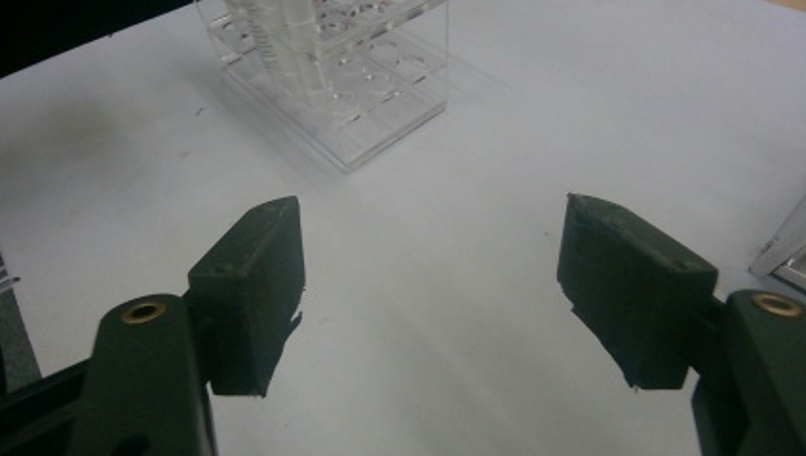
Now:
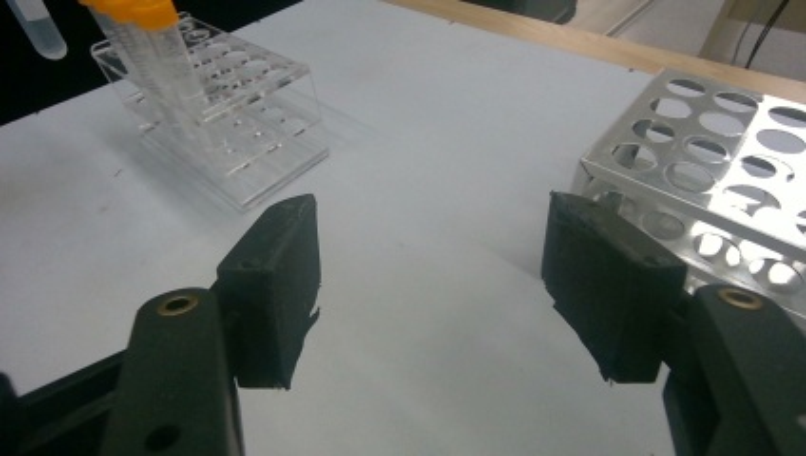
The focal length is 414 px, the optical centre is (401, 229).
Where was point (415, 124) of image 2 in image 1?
[550, 78]
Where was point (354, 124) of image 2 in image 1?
[473, 72]
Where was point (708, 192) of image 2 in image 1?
out of view
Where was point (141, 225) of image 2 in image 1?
[228, 177]
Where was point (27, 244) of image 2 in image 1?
[106, 188]
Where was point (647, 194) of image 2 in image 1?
out of view
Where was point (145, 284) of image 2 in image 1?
hidden
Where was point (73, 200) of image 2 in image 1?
[152, 140]
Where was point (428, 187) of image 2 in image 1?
[574, 161]
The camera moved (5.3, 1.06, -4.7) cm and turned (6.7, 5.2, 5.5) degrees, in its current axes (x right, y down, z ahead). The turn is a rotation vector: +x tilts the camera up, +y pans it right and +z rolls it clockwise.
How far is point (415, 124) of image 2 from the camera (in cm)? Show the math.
In image 1: (550, 78)
Lens distortion: small
With the camera's turn undone = (550, 78) rotated by (-6.7, -5.2, -5.5) degrees = (493, 123)
Shift in x = 493 - 415 = 78 px
Pixels from centre = 493 - 401 = 92 px
Depth = (focal length · move right - pixels from centre · move ahead) / shift = (414 · 5.3 - 92 · (-4.7)) / 78 = (2194.2 - (-432.4)) / 78 = 2626.6 / 78 = 33.7 cm
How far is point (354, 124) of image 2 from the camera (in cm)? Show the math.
In image 1: (473, 72)
Lens distortion: small
With the camera's turn undone = (473, 72) rotated by (-6.7, -5.2, -5.5) degrees = (421, 122)
Shift in x = 421 - 354 = 67 px
Pixels from centre = 421 - 401 = 20 px
Depth = (focal length · move right - pixels from centre · move ahead) / shift = (414 · 5.3 - 20 · (-4.7)) / 67 = (2194.2 - (-94)) / 67 = 2288.2 / 67 = 34.2 cm
